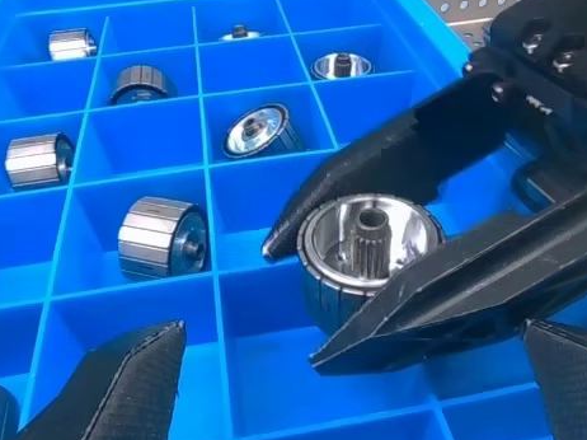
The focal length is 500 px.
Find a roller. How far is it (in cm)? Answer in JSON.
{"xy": [370, 247], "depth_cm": 13.4}
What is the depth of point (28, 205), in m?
0.19
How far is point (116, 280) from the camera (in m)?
0.20
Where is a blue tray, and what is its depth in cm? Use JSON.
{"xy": [275, 368], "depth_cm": 17.0}
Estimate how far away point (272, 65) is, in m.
0.27
